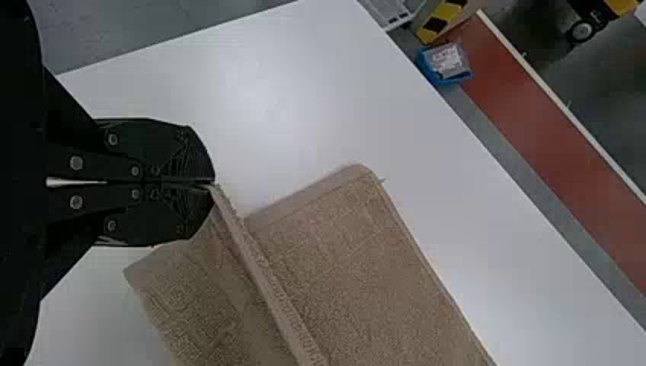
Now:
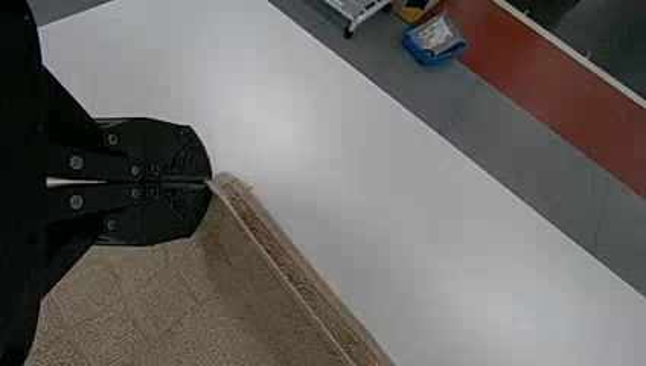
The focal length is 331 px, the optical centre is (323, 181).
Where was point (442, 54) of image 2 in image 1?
[450, 78]
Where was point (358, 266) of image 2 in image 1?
[452, 255]
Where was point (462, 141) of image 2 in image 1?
hidden
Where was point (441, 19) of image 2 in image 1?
[454, 46]
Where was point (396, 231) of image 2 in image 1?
[474, 233]
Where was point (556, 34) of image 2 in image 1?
[546, 79]
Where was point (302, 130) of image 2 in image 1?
[412, 144]
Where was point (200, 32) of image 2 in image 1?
[338, 48]
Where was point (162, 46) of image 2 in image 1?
[313, 55]
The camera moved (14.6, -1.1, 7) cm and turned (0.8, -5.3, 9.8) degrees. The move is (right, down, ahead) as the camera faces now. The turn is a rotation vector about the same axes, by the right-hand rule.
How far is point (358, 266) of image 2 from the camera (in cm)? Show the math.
In image 1: (452, 255)
Lens distortion: small
Corrected for the turn = (452, 255) rotated by (-0.8, 5.3, -9.8) degrees = (501, 236)
Disparity in x = 501 - 358 = 143 px
Pixels from centre = 501 - 323 = 178 px
Depth = (focal length · move right - pixels from centre · move ahead) / disparity = (331 · 14.6 - 178 · 7) / 143 = (4832.6 - 1246) / 143 = 3586.6 / 143 = 25.1 cm
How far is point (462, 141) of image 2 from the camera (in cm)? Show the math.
In image 1: hidden, so can't triangulate
Depth by eye ≈ 152.4 cm
